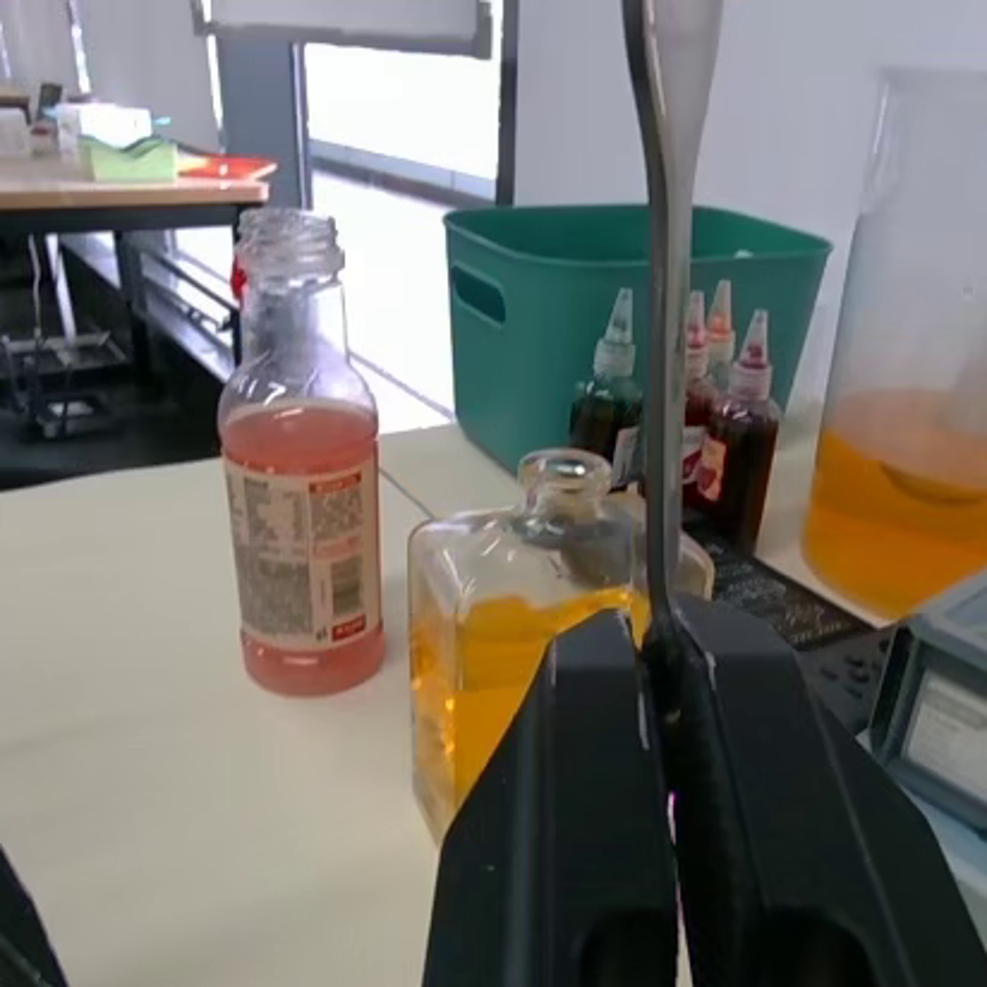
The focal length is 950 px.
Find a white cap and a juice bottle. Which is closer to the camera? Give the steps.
White cap: pixel (616, 348), depth ≈ 50.2 cm
Juice bottle: pixel (298, 408), depth ≈ 35.4 cm
Depths: 35.4 < 50.2
Answer: juice bottle
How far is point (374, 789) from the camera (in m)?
0.358
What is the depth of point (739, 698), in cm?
7.2
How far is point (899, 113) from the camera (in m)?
0.437
